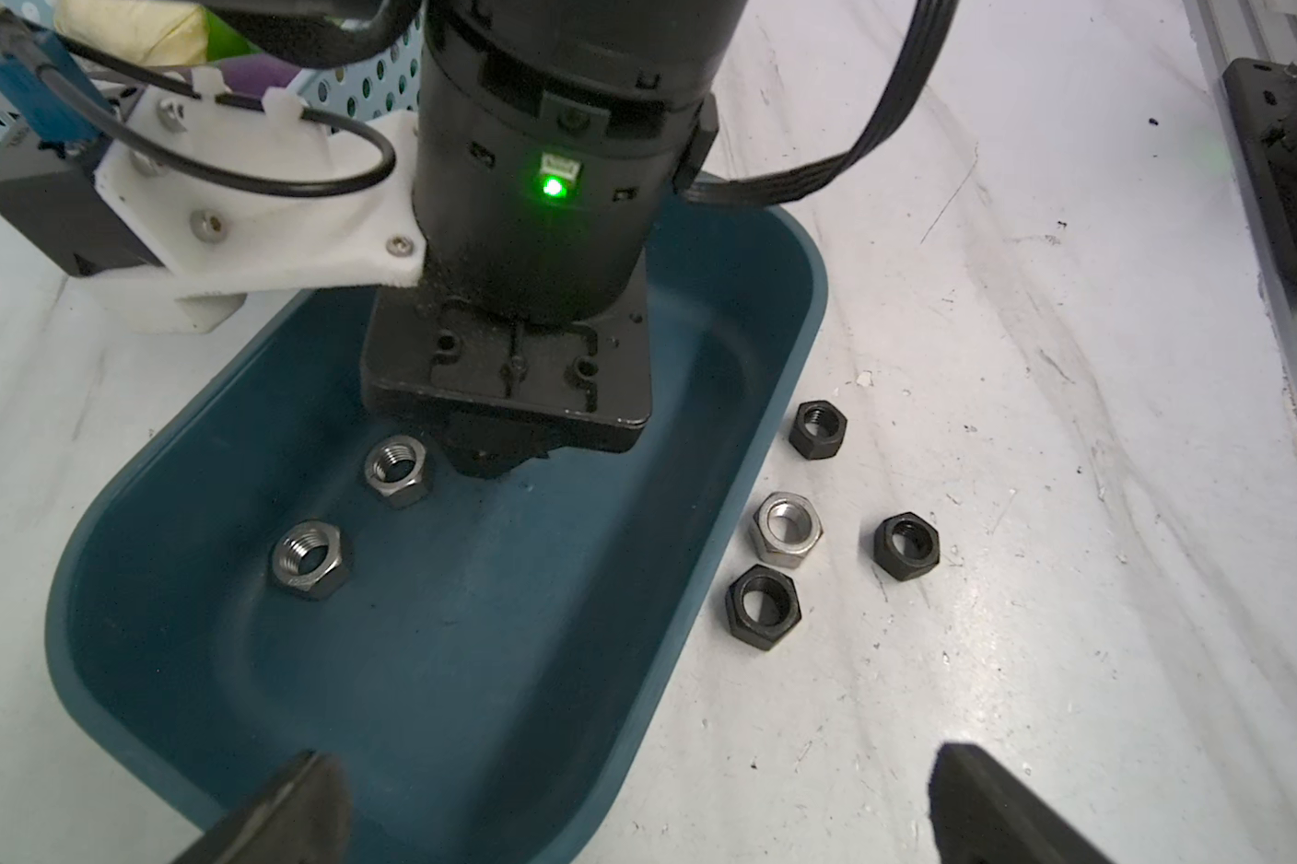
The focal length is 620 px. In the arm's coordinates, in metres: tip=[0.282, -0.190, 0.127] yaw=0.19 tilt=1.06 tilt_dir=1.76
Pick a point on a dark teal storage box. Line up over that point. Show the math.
Dark teal storage box: at (432, 706)
Going straight down, the gripper lands at: (610, 795)
Offset right in the picture: about -0.058 m
Offset up in the picture: about 0.028 m
Picture right, in the arm's axes = (cos(yaw), sin(yaw)) = (cos(0.19), sin(0.19)) = (0.982, 0.189)
Picture up, in the arm's axes = (-sin(yaw), cos(yaw)) = (-0.189, 0.982)
Move = offset right * picture right + offset up * picture up = -0.058 * (0.982, 0.189) + 0.028 * (-0.189, 0.982) = (-0.062, 0.017) m
New position = tip + move = (0.282, -0.190) + (-0.062, 0.017) = (0.220, -0.173) m
Length of the move = sqrt((-0.062)^2 + 0.017^2) = 0.064 m
Already lined up (within 0.02 m)? 0.064 >= 0.02, so no
